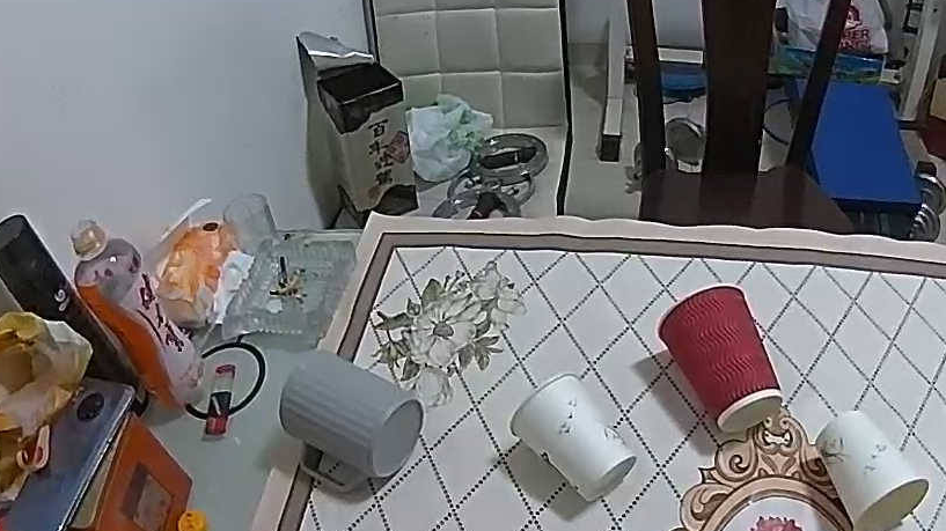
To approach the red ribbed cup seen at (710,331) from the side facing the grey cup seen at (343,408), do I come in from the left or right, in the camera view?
left
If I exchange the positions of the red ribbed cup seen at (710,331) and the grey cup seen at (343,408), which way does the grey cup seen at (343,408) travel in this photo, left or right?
right
